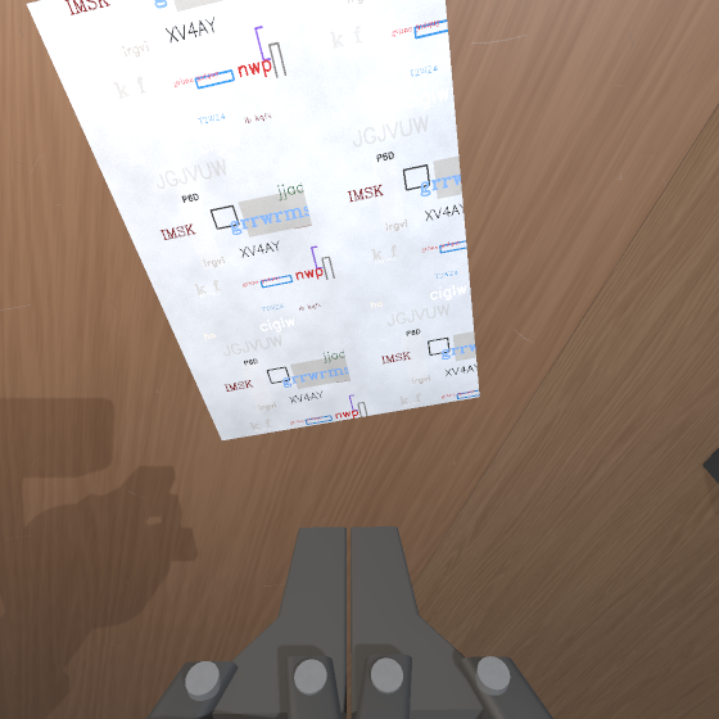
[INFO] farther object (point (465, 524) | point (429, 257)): Point (465, 524)
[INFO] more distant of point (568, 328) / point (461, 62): Point (568, 328)
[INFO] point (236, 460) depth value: 423 millimetres
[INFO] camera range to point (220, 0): 257 millimetres
